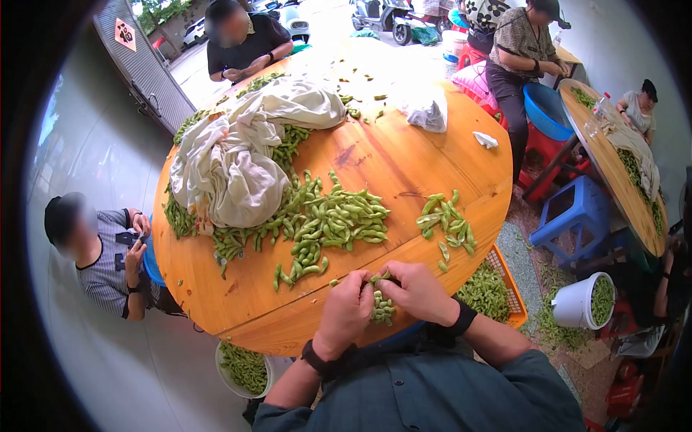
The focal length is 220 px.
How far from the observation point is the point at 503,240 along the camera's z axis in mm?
1141

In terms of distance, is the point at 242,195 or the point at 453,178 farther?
the point at 453,178

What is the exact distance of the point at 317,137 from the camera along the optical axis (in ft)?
1.822

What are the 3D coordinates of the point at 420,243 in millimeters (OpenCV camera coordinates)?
(108, 52, 410)

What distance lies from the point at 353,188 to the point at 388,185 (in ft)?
0.245

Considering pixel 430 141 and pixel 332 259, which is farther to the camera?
pixel 430 141

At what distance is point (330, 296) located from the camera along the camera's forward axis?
0.998 feet

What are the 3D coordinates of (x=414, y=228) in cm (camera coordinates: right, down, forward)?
(9.9, 2.5, 42.4)

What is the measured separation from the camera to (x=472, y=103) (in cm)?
56.5

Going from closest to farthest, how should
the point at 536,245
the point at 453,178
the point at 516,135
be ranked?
the point at 453,178 → the point at 516,135 → the point at 536,245

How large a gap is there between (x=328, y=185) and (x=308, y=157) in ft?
0.350

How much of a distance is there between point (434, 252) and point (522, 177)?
126.9 centimetres

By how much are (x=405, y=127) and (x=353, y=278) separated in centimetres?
40.8

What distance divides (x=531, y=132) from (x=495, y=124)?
70.4 centimetres

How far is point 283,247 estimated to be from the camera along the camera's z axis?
44.1 cm

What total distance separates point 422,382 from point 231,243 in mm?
472

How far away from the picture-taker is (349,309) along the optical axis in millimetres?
282

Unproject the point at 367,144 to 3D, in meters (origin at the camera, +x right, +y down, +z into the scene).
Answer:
(0.011, -0.175, 0.523)

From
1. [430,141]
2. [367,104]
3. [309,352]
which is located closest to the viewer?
[309,352]

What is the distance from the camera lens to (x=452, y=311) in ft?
0.914

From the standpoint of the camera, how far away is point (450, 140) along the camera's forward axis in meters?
0.502

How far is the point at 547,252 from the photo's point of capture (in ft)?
3.550

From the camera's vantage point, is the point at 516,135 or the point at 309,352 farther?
the point at 516,135
